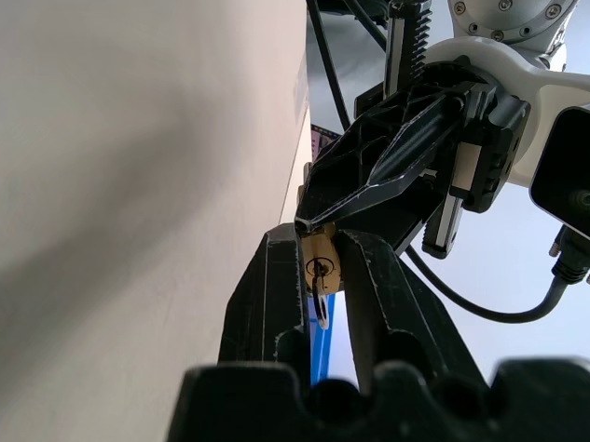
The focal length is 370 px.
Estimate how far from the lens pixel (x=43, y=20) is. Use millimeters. 101 millimeters
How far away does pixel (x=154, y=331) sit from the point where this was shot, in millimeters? 173 millimeters
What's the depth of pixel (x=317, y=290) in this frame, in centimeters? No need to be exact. 10 centimeters
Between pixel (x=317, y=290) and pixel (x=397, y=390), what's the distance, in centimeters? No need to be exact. 4 centimeters
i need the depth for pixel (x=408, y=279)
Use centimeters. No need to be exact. 7 centimeters
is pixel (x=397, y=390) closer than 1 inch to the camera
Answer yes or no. no
